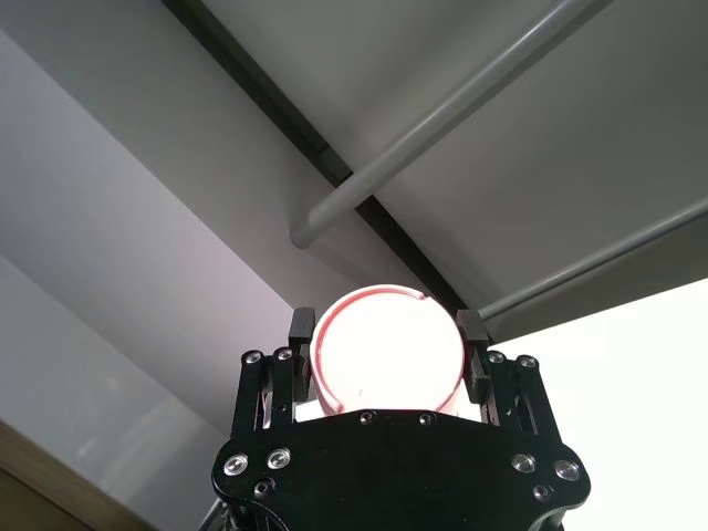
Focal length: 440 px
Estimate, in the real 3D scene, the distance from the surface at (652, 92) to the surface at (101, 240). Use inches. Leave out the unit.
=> 39.5
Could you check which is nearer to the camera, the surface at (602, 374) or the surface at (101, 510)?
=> surface at (602, 374)
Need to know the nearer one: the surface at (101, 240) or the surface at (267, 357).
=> surface at (267, 357)
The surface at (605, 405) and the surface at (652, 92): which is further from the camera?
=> surface at (652, 92)
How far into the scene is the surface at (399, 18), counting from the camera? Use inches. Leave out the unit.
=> 30.7
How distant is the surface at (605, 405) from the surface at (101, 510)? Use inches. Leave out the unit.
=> 45.3
